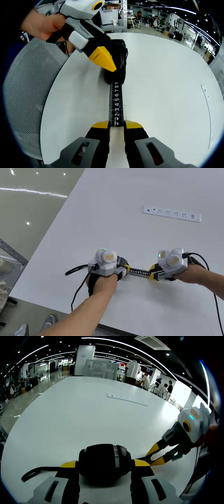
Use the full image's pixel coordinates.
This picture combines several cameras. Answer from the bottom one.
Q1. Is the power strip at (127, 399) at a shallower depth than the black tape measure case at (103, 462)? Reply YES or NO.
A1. NO.

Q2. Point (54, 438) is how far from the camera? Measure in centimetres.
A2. 15.4 centimetres.

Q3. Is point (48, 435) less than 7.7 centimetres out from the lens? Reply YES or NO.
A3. NO.

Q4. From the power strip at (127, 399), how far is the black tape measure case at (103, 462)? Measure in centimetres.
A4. 37.0 centimetres.

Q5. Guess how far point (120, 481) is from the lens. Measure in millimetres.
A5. 119 millimetres.

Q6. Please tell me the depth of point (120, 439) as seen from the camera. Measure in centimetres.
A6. 19.4 centimetres.

